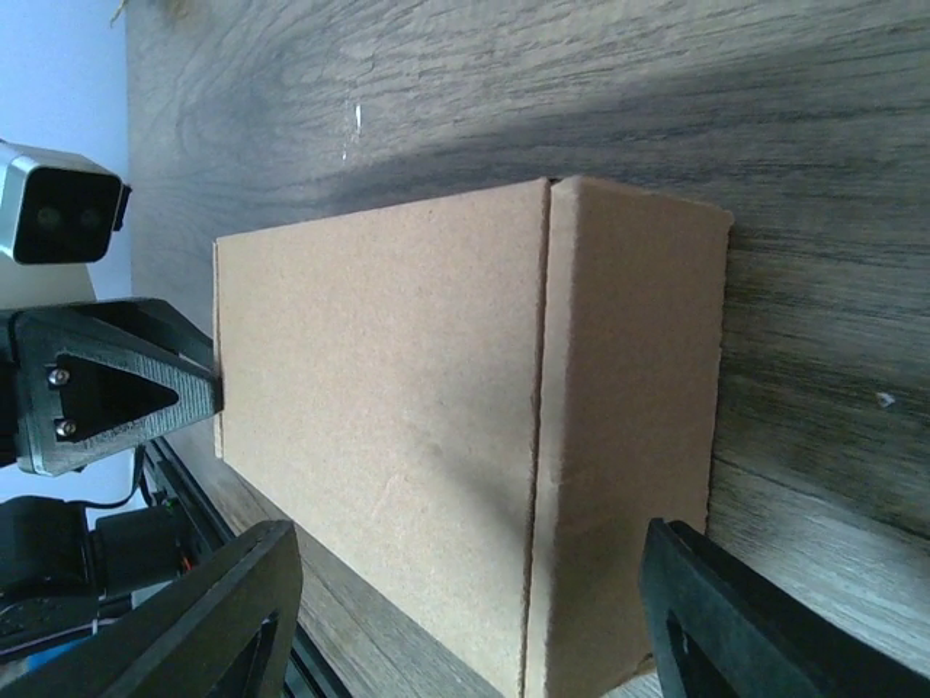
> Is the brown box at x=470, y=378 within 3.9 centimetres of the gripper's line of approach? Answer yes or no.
Yes.
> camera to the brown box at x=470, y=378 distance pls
About 10.2 centimetres.
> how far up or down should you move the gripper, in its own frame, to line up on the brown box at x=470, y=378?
2.3 centimetres up.
